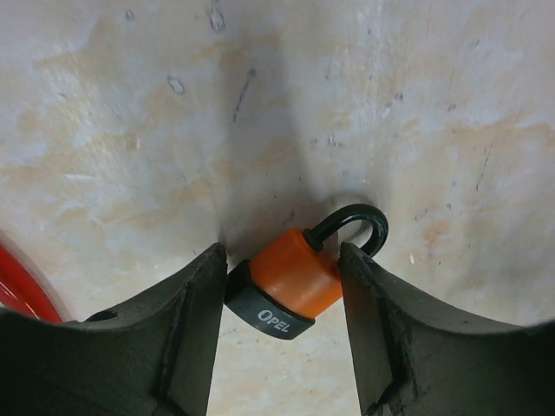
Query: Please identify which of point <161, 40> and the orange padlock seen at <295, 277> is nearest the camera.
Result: point <161, 40>
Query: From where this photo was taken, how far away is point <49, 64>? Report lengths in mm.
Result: 103 millimeters
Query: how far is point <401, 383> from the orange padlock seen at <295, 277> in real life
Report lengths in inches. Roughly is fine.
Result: 3 inches
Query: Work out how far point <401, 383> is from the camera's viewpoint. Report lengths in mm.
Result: 73 millimeters
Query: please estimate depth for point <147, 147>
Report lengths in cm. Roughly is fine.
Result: 12 centimeters
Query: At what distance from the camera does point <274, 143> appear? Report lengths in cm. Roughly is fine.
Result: 13 centimeters
